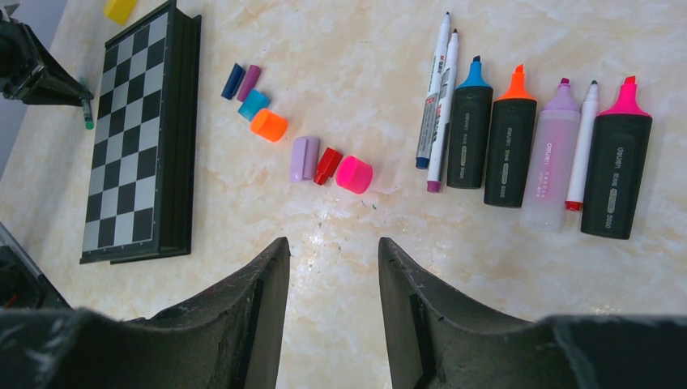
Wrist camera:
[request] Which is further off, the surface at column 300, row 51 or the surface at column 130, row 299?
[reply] surface at column 130, row 299
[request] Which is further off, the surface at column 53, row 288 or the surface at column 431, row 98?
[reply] surface at column 53, row 288
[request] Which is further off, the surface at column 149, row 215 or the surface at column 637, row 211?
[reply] surface at column 149, row 215
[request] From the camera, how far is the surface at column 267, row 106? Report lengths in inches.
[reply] 14.7
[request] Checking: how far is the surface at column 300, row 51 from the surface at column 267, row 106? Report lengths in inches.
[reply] 2.6
